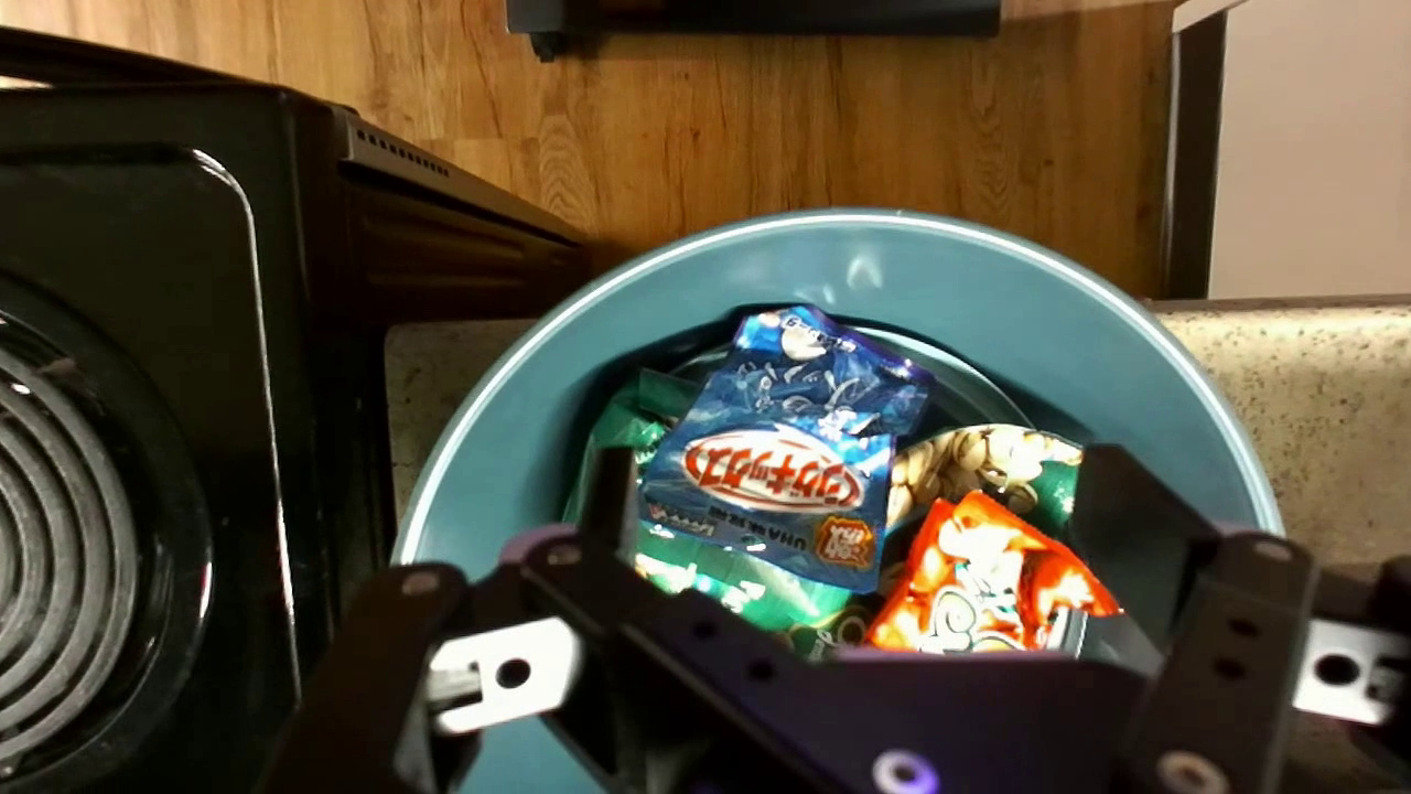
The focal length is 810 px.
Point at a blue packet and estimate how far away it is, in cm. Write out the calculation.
Location: (766, 478)
Opposite edges: (694, 402), (890, 471)
Size in the image = sqrt((890 - 694)^2 + (471 - 402)^2) = 208 px
Physical size: about 7.7 cm
Distance from the camera = focal length * physical size / size in the image = 810 * 7.7 / 208 = 30.0 cm
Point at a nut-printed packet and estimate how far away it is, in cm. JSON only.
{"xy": [997, 586], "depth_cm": 30.6}
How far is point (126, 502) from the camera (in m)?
0.309
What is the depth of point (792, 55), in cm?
117.8
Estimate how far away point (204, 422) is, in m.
0.312
